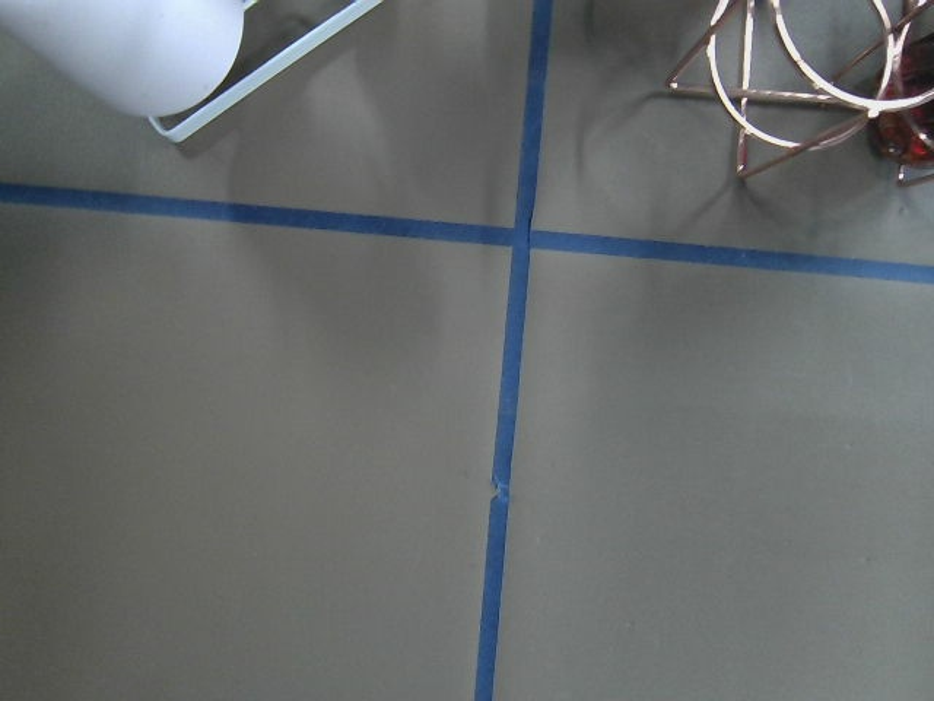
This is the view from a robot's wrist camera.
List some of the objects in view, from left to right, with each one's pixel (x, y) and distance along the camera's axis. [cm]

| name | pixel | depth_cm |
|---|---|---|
| white plastic object | [140, 57] | 24.9 |
| red glass object | [907, 138] | 35.6 |

